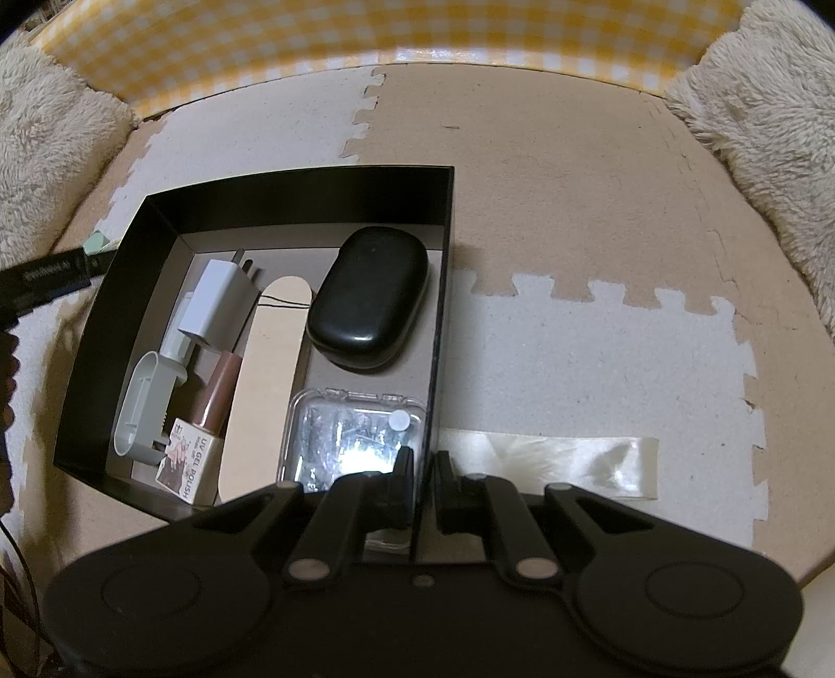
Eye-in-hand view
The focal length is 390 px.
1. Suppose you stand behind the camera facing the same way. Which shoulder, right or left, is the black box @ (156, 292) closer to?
Left.
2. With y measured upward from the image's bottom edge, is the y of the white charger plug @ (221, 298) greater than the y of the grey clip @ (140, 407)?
Yes.
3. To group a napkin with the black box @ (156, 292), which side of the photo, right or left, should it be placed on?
Left.
